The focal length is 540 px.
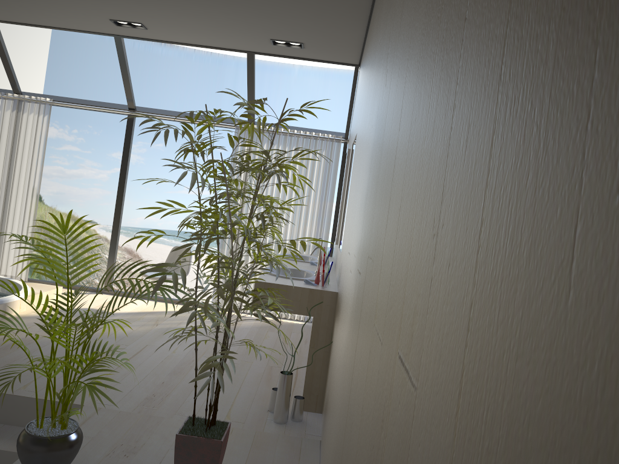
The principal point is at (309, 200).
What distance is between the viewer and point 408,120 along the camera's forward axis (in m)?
1.06

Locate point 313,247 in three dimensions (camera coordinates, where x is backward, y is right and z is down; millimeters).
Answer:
(-5868, 43, 521)

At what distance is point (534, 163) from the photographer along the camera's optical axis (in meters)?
0.37

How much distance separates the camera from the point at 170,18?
15.3 ft

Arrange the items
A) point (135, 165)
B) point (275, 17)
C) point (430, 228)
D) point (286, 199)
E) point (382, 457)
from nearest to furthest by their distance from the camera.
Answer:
1. point (430, 228)
2. point (382, 457)
3. point (275, 17)
4. point (286, 199)
5. point (135, 165)

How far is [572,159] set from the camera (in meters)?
0.31

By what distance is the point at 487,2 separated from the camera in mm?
560

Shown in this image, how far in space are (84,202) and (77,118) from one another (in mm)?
2376

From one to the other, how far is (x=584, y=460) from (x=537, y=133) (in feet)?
0.68

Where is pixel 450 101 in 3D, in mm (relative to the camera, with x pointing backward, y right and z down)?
(-685, 180, -126)

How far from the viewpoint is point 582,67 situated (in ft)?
1.03

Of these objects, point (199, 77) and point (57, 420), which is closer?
point (57, 420)

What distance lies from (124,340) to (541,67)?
451 centimetres

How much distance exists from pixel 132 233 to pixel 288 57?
38.7 ft

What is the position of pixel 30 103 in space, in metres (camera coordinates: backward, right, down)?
(-5.99, -3.12, -1.08)

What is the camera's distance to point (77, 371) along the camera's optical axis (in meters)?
2.23

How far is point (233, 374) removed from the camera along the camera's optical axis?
3.89 metres

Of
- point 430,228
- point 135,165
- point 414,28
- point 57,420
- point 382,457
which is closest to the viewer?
point 430,228

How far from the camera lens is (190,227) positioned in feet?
7.19

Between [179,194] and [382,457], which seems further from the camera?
[179,194]

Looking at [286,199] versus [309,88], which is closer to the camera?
[286,199]

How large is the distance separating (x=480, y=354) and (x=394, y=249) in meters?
0.59

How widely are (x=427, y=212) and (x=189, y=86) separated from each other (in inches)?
638
